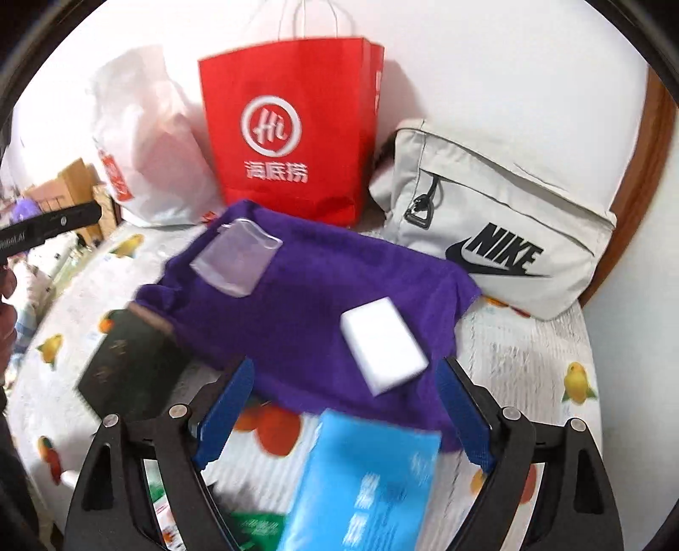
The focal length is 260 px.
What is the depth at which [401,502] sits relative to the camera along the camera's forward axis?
0.396 ft

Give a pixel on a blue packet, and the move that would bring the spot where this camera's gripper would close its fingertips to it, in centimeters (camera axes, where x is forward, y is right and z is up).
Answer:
[365,479], offset (0.2, 1.1, -8.3)

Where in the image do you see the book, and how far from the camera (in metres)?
(135, 365), 0.164 metres

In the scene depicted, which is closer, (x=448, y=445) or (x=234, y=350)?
(x=448, y=445)

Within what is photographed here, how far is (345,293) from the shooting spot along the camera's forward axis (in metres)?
0.299

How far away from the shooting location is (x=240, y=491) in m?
0.160

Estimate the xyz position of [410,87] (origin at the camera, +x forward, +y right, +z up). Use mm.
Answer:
(293, 96, 295)

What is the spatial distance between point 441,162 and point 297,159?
177 millimetres

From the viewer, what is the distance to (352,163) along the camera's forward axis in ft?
0.972

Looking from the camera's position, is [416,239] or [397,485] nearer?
[397,485]

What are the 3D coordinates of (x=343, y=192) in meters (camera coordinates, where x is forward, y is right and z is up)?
(0.328, -0.003, 0.126)

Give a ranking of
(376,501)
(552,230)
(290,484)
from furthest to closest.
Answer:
1. (552,230)
2. (290,484)
3. (376,501)

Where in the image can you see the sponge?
(384, 343)

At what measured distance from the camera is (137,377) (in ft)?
0.530

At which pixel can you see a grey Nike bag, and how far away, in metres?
(496, 237), 0.255 metres

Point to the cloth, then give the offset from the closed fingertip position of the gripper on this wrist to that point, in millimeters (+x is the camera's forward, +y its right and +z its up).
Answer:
[305,305], offset (158, -45, 17)

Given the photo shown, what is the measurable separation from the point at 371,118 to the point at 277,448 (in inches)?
15.26

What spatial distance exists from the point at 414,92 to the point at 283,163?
0.223 m

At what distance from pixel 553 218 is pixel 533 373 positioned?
0.185m

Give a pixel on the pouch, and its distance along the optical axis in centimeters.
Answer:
(235, 259), 31.5 centimeters

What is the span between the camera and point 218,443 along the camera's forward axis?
0.217 ft

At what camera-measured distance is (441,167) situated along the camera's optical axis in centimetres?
25.4

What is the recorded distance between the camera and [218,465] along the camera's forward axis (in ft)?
0.565
